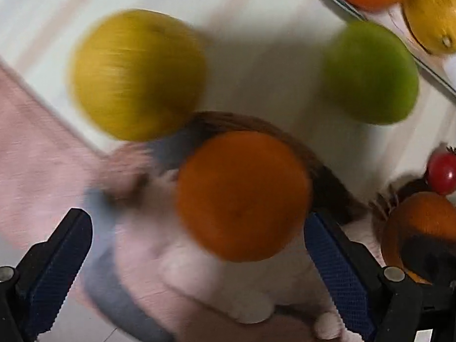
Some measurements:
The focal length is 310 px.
Drawing a vertical line through the lemon near (138,75), how many of the bright round orange near (245,192) and the lemon near (138,75) lie strictly to its left in the picture: none or one?
none
To shift a zoomed-in viewing window from the lemon near (138,75) over to the bright round orange near (245,192), would the window move left or right?
right
If the image were displayed upside down on a monitor, which of the bright round orange near (245,192) or the lemon near (138,75) would a viewer see further up the screen?
the bright round orange
